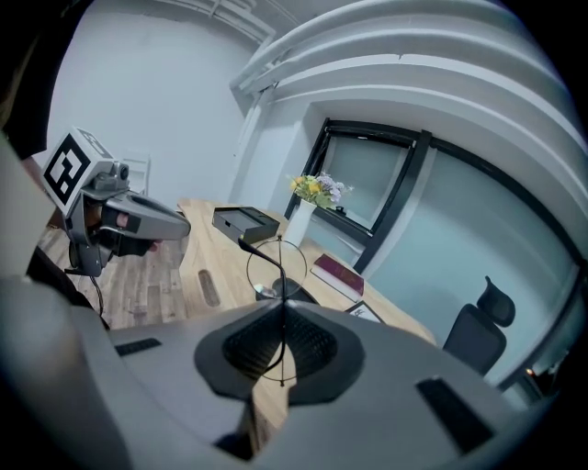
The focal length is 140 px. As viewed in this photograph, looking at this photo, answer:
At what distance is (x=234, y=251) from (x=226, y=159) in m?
1.722

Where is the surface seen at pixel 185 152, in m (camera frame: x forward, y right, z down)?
(1.327, -1.266, -1.000)

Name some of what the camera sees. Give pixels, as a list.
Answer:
- round lens [272,268]
- case [269,291]

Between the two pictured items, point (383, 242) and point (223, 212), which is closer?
point (223, 212)

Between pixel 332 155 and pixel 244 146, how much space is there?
99.4 cm

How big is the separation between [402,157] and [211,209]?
1421mm

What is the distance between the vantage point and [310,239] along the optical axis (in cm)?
90.8

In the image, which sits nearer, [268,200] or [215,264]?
[215,264]

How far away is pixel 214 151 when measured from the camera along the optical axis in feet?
4.977

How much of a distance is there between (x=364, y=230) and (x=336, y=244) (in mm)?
278

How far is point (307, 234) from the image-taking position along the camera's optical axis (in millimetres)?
1407

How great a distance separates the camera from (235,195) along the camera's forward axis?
174.7 cm

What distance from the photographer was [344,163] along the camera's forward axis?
1.211 metres

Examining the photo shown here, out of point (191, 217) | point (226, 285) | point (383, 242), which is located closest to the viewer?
point (226, 285)

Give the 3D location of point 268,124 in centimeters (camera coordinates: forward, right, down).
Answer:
(142.3, -23.7, -133.7)

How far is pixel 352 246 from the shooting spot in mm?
1064

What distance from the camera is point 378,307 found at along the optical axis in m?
0.474

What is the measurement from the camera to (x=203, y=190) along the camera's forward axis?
1.707 m
